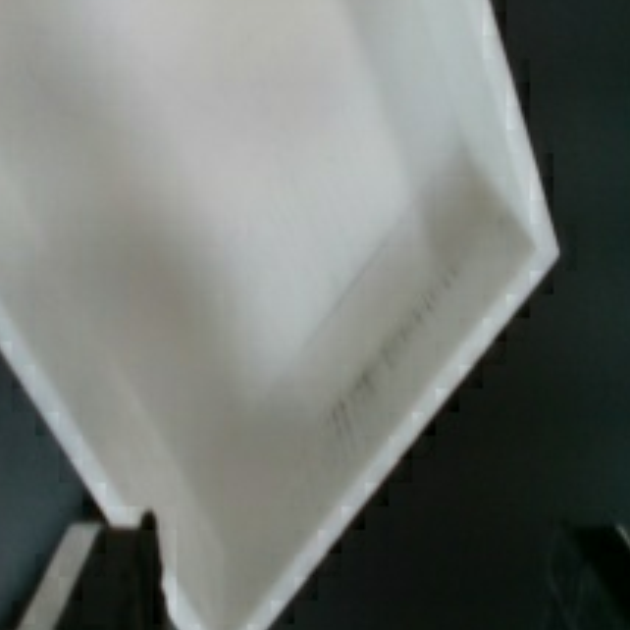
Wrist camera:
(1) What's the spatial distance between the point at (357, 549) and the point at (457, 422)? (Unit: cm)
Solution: 7 cm
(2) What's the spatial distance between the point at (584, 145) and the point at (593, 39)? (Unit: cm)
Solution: 3 cm
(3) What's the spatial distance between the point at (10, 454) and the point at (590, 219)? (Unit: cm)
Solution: 29 cm
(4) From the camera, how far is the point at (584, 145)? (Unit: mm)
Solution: 239 mm
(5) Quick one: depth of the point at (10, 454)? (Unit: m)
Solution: 0.21 m
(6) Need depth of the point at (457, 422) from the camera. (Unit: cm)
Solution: 25 cm
